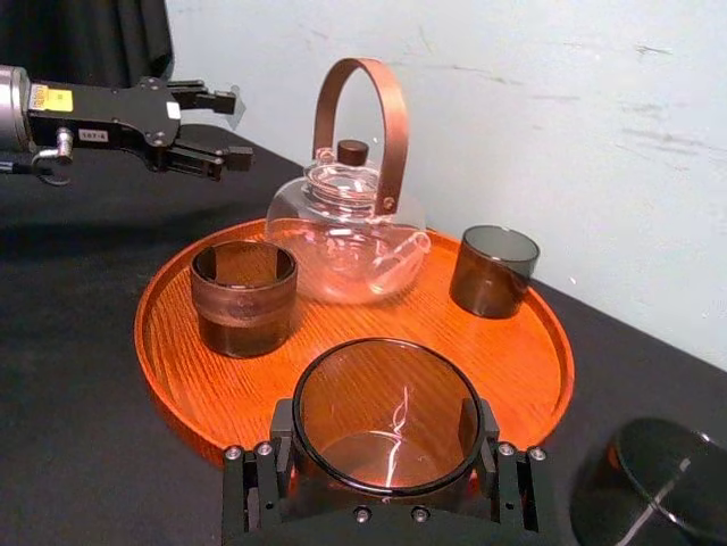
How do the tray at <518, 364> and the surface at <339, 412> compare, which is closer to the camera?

surface at <339, 412>

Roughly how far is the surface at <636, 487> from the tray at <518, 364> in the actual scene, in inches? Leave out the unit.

5.9

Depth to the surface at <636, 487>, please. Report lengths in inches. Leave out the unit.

7.7

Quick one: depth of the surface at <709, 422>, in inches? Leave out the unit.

12.5

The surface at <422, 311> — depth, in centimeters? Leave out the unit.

39.1

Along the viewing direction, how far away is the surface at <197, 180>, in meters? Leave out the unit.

0.599

